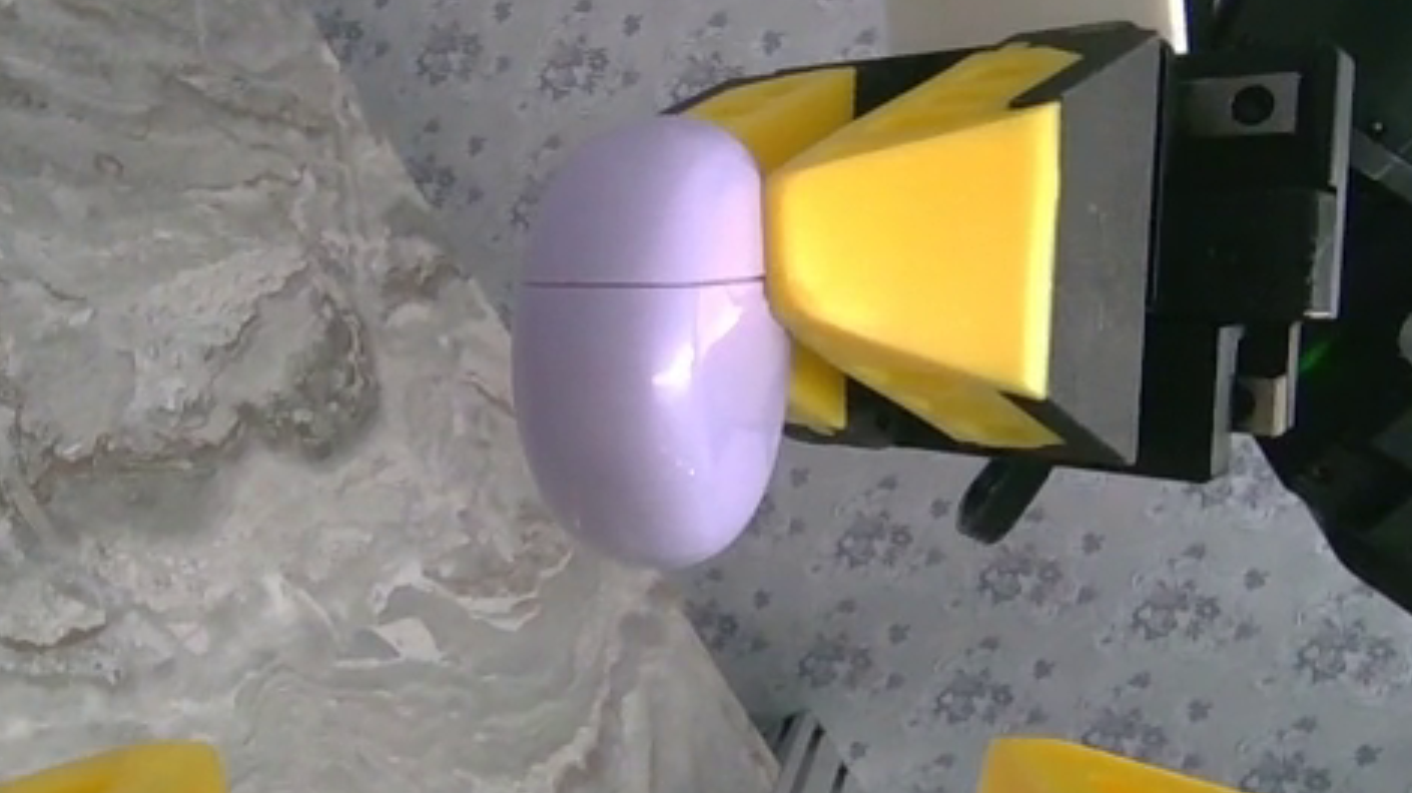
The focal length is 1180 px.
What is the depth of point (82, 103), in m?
0.499
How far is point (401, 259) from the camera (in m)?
0.645
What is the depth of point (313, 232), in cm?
59.0
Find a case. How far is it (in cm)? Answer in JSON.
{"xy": [644, 346], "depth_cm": 11.5}
